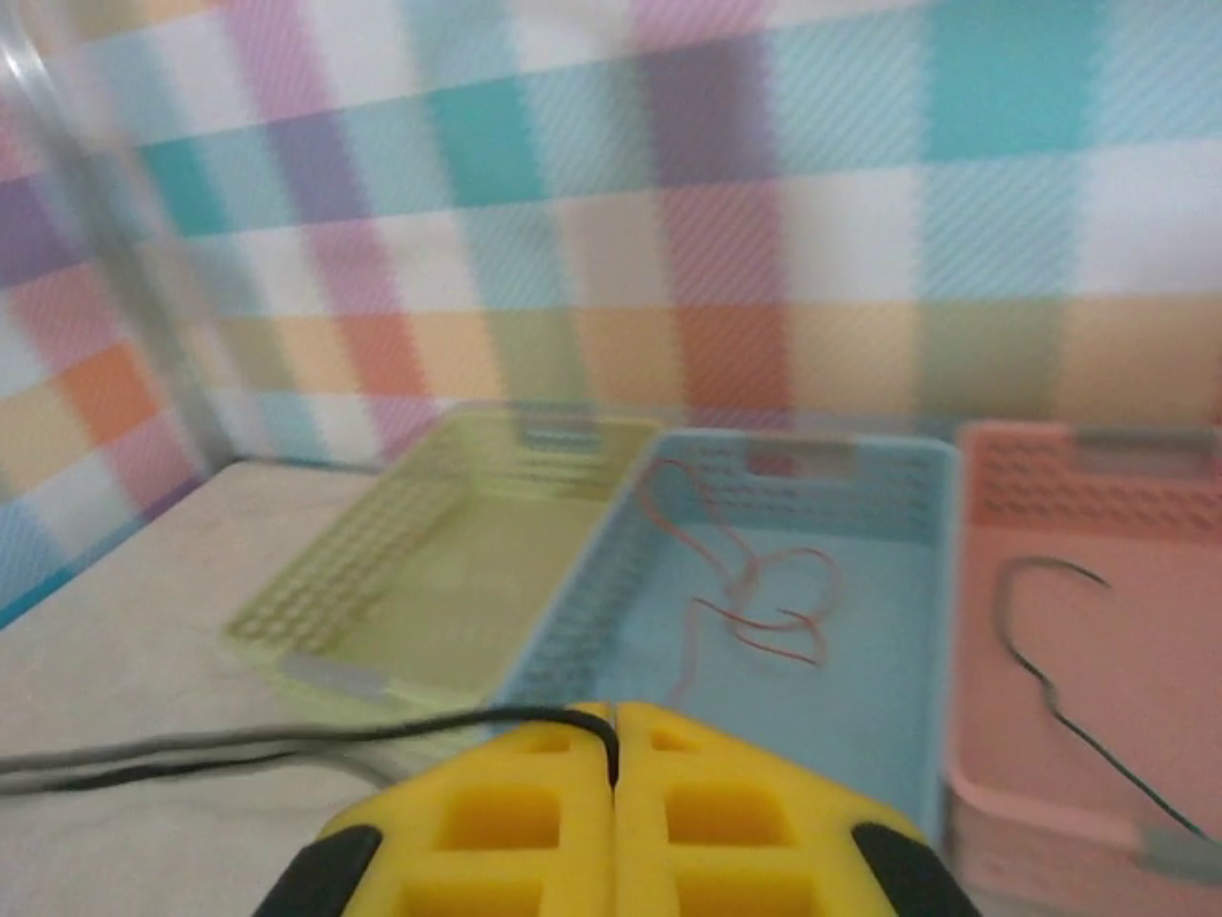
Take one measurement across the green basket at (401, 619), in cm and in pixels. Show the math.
Actual span ≈ 30.9 cm
Edge pixels: (302, 713), (612, 418)
Span in the image = √((612 − 302)² + (713 − 418)²) = 428 px
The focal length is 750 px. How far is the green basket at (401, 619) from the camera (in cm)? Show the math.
Distance = focal length × actual span / span in the image = 750 × 30.9 / 428 = 54.1 cm
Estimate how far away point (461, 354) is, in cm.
68.7
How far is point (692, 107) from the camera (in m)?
0.49
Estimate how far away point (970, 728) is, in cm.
40.4
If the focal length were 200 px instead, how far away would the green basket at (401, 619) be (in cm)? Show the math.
Distance = focal length × actual span / span in the image = 200 × 30.9 / 428 = 14.4 cm
